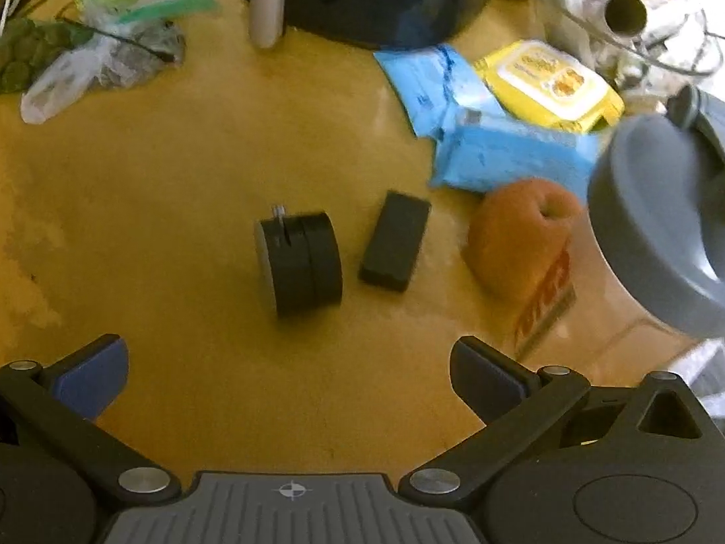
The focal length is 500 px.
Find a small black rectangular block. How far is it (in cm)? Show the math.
Pixel: (396, 240)
Opposite edges: (371, 234), (420, 249)
Size in the image = √((420 − 371)² + (249 − 234)²) = 51 px
Real size ≈ 3.3 cm
Depth = focal length × real size ÷ size in the image = 500 × 3.3 ÷ 51 = 32.4 cm
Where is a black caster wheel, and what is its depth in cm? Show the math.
Pixel: (298, 262)
Opposite edges: (289, 214), (315, 310)
Size in the image = √((315 − 289)² + (310 − 214)²) = 99 px
Real size ≈ 5.5 cm
Depth = focal length × real size ÷ size in the image = 500 × 5.5 ÷ 99 = 27.8 cm
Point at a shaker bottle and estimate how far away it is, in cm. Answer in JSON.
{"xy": [680, 237], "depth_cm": 11.7}
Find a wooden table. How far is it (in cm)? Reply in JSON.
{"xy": [140, 224], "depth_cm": 34.8}
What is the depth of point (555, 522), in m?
0.043
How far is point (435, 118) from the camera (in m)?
0.377
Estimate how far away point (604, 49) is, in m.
0.342
